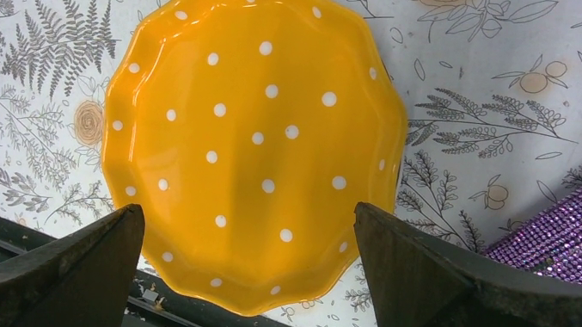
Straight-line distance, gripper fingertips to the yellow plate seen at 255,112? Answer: About 8.7 cm
